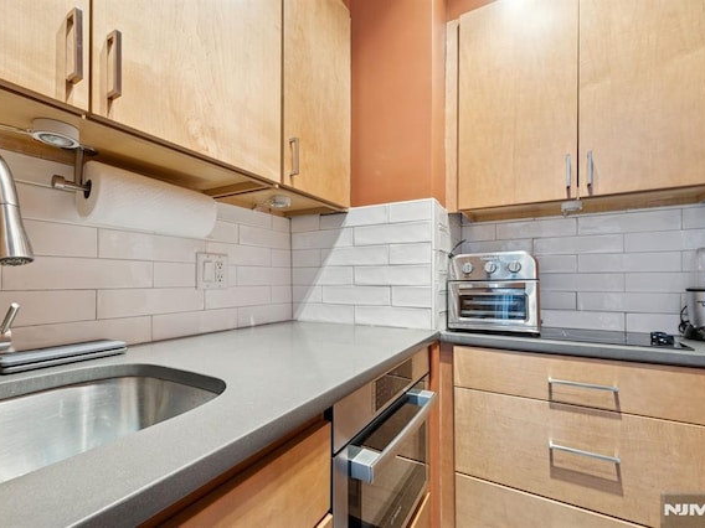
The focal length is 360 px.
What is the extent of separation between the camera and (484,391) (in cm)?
126

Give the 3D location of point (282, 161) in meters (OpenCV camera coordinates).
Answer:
(-0.21, -0.31, 1.08)

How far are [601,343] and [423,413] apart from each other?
58 centimetres

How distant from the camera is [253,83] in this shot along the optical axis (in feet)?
3.20

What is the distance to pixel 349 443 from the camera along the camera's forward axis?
75cm

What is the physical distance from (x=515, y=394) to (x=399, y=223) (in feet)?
2.38

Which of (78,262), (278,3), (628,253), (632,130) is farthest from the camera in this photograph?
(628,253)

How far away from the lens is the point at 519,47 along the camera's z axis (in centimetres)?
142

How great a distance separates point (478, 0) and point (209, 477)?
6.26ft

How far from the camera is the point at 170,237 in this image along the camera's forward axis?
3.68 feet

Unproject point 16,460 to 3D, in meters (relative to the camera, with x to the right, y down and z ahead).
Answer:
(-0.59, 0.35, 0.62)

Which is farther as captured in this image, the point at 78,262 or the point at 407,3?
the point at 407,3

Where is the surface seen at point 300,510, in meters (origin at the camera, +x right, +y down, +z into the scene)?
(-0.08, 0.40, 0.58)

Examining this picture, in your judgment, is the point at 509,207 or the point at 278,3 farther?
the point at 509,207

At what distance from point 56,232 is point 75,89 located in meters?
0.41

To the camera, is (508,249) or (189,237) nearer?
(189,237)

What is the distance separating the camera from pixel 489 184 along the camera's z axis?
4.81ft

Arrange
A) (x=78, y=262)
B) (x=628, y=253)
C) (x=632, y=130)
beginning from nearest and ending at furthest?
(x=78, y=262), (x=632, y=130), (x=628, y=253)

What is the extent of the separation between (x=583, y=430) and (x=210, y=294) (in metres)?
1.26

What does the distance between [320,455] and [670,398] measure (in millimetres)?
1000

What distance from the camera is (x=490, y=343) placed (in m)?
1.25

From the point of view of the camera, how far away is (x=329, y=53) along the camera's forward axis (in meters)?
1.34

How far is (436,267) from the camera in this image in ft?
4.56
